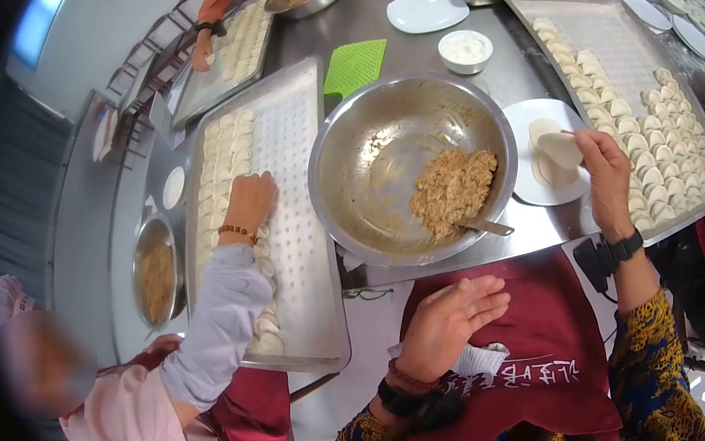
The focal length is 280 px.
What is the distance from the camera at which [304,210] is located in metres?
0.483

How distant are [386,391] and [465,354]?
0.391ft

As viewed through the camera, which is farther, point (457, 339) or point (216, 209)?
point (216, 209)

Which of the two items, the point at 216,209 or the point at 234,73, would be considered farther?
the point at 234,73

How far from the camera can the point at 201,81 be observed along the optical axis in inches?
30.92

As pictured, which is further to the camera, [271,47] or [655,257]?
[271,47]

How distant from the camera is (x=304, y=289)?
0.448 m

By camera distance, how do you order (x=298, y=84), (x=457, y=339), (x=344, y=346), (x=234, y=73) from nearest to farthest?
(x=457, y=339) < (x=344, y=346) < (x=298, y=84) < (x=234, y=73)

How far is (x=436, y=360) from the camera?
270mm

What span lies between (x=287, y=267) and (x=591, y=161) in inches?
19.10

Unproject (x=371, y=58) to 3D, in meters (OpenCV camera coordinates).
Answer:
(0.029, -0.341, 0.515)

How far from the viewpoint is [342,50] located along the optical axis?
0.556m

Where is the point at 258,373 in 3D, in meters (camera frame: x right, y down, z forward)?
(-0.233, 0.354, 0.555)

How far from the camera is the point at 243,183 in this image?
43.2 cm

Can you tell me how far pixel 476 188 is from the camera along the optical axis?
344mm

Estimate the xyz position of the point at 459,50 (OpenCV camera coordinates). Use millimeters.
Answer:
(180, -304, 400)

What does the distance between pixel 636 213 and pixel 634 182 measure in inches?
2.15

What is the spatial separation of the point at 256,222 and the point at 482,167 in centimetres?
33.7

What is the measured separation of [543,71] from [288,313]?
2.224 feet

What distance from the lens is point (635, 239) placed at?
19.7 cm

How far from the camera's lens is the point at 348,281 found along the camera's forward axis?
0.476 meters

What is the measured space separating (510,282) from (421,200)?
8.67 inches

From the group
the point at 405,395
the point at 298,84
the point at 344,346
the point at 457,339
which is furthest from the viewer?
the point at 298,84
